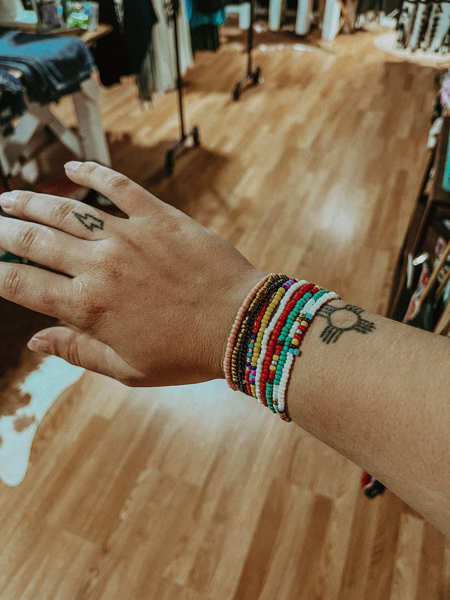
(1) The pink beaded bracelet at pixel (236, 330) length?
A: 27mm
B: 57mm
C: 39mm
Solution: B
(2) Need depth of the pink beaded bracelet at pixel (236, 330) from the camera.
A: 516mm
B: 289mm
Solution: B
